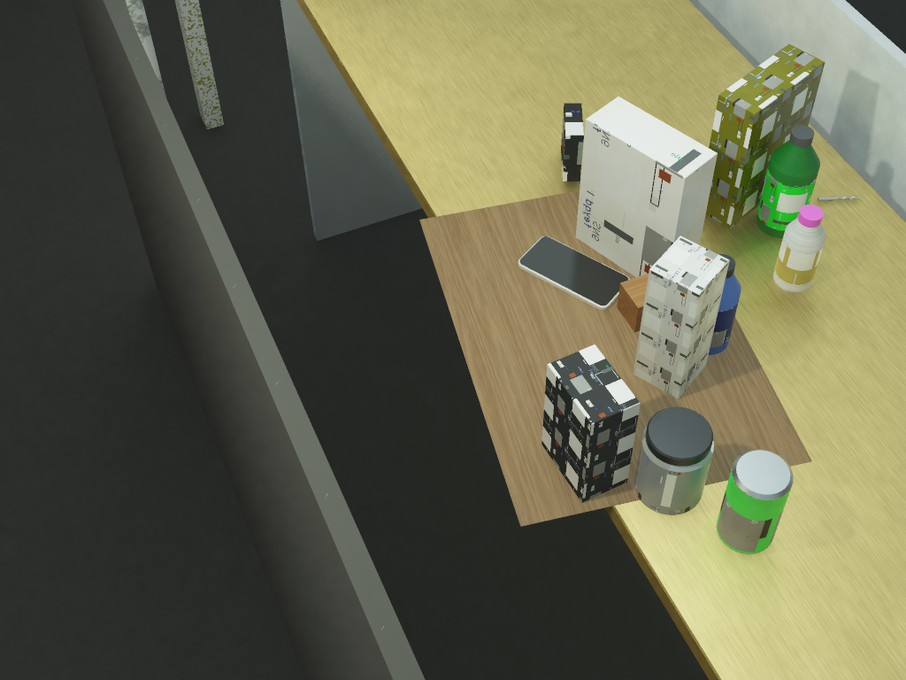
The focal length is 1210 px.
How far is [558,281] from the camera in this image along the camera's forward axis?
5.446 feet

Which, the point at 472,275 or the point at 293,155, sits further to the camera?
the point at 293,155

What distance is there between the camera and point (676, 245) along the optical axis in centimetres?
143.6

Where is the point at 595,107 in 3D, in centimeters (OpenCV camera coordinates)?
(22.6, -36.7, 191.3)

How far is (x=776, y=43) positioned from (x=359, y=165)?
94.8cm

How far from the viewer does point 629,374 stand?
1563 millimetres

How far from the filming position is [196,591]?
2134 mm

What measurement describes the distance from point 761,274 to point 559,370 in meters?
0.452

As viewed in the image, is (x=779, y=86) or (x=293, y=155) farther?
(x=293, y=155)

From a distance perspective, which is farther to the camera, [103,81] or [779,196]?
[103,81]

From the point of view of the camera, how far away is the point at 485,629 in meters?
2.079

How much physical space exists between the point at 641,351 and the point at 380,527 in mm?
852

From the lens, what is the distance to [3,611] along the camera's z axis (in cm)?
211.6

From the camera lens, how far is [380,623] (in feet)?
2.799

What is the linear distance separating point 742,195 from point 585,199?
0.228m

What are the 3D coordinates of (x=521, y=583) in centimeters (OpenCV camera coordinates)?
(12.1, 43.0, 213.4)

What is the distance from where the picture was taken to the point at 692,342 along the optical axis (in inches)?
57.45
